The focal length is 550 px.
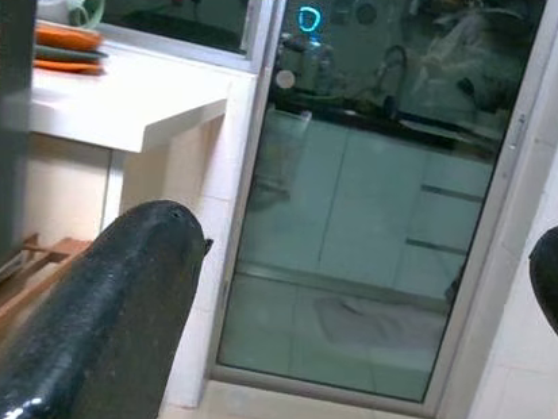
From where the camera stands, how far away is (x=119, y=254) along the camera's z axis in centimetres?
7.6

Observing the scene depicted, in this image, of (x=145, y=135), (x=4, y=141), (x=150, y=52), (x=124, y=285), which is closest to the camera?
(x=124, y=285)

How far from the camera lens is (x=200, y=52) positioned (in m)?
1.084

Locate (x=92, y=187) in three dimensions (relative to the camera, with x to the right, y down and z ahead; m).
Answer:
(-0.221, -0.026, 0.682)

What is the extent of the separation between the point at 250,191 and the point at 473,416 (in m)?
0.696

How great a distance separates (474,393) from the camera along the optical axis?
3.842 ft

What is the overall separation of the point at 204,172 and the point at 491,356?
2.309 feet

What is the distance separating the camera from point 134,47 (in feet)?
3.524

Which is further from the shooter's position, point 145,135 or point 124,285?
point 145,135

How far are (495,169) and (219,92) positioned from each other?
1.957ft

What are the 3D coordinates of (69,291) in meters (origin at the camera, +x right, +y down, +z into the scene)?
(-0.025, 0.010, 0.068)

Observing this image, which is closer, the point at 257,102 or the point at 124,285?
the point at 124,285

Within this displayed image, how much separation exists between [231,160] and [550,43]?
2.212ft

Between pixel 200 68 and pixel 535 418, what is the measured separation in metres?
1.010

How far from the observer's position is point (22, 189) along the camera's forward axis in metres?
0.509

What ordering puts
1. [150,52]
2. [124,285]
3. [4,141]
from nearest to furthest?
[124,285]
[4,141]
[150,52]

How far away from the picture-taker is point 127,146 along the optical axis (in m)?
0.647

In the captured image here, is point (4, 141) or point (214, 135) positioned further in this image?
point (214, 135)

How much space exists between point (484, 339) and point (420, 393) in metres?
0.265

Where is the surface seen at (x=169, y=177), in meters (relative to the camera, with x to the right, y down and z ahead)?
(-0.167, -0.048, 0.869)

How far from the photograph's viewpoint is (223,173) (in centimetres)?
112.7

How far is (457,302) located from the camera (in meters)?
1.231

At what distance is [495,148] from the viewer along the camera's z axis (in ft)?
3.743
